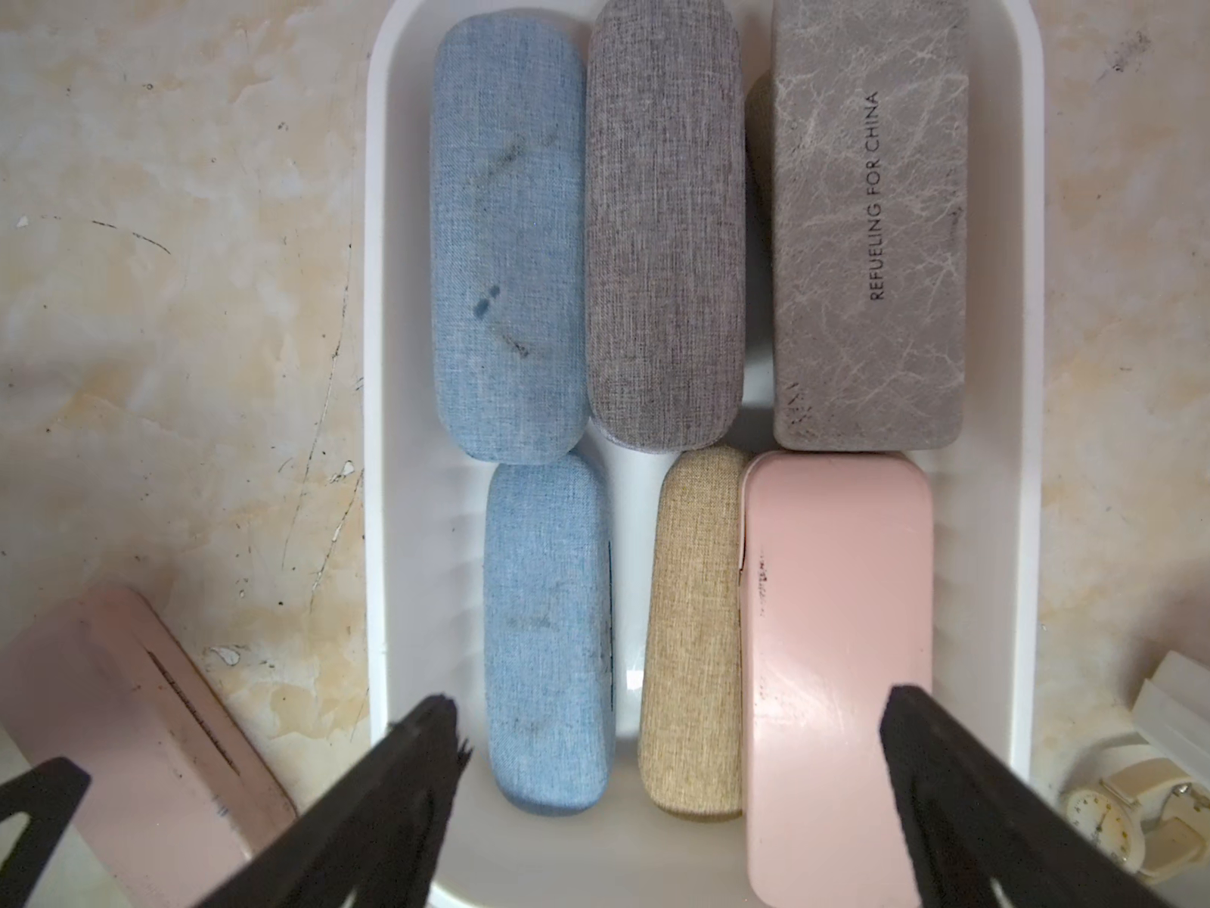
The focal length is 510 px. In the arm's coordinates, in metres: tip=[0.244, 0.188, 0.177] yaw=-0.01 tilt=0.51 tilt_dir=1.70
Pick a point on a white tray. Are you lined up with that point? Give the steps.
White tray: pixel (388, 395)
Going straight down, the gripper lands at: (690, 582)
Error right in the image ≈ -0.120 m
Error up in the image ≈ 0.074 m
Image right, in the arm's axes = (cos(yaw), sin(yaw)) = (cos(-0.01), sin(-0.01)) = (1.000, -0.010)
Image up, in the arm's axes = (-sin(yaw), cos(yaw)) = (0.010, 1.000)
Move = error right * image right + error up * image up = -0.120 * (1.000, -0.010) + 0.074 * (0.010, 1.000) = (-0.119, 0.075) m
Goal = tip + move = (0.244, 0.188) + (-0.119, 0.075) = (0.125, 0.263) m
Distance to move = sqrt((-0.119)^2 + 0.075^2) = 0.141 m
Lined up (within 0.02 m)? 0.141 >= 0.02, so no
